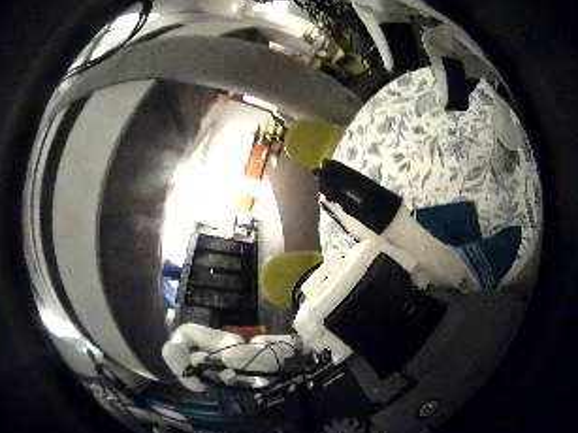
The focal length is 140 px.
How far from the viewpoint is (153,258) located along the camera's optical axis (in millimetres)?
2102

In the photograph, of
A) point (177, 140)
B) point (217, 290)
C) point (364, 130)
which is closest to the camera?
point (364, 130)

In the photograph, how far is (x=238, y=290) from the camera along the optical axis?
11.286ft

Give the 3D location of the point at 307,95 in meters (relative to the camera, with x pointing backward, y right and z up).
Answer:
(-1.180, 0.207, 1.242)

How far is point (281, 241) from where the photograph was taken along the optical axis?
289.9cm

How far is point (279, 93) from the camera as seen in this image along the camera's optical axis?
1.142 m

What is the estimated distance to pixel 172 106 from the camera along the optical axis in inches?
47.45

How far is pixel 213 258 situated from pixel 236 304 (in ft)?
4.482

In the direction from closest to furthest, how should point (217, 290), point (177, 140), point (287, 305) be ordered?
1. point (287, 305)
2. point (177, 140)
3. point (217, 290)

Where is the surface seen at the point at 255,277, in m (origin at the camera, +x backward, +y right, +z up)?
(-3.645, -0.909, -1.668)

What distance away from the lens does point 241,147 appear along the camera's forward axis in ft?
15.966

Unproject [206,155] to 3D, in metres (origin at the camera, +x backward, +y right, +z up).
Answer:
(-4.480, -2.992, 2.244)

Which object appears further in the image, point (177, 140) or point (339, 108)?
point (177, 140)

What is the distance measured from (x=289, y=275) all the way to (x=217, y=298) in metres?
3.233

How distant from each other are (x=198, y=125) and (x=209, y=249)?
10.084ft

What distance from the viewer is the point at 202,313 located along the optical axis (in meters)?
2.839

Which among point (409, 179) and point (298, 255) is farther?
point (298, 255)

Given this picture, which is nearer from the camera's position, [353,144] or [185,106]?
[353,144]

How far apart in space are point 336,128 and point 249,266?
12.580 ft

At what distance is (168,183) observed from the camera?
205.6cm

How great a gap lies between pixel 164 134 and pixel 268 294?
93.45 inches

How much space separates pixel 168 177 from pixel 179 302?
281.1 cm

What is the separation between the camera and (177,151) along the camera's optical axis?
1934mm
